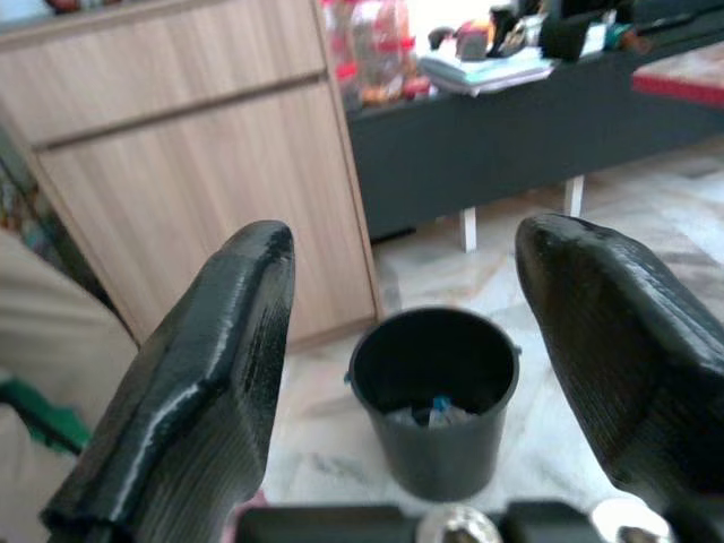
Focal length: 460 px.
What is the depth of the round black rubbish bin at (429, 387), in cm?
86.8
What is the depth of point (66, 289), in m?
0.64
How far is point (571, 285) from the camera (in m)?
0.08
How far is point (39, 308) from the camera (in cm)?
60.3
